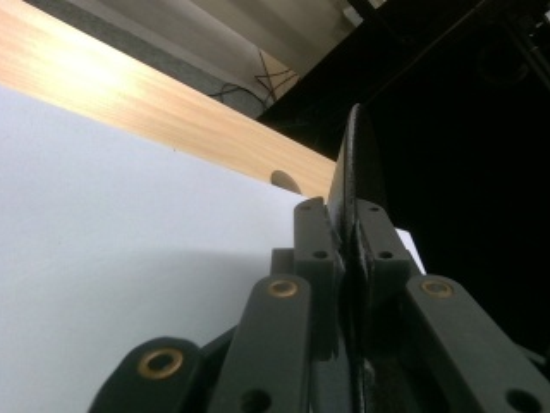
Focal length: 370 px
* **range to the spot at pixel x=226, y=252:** 0.254 metres
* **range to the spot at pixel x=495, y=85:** 1.126 metres
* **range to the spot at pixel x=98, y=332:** 0.172 metres
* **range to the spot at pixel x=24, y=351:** 0.150 metres
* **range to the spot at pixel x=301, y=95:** 1.424 metres
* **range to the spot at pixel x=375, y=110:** 1.403 metres
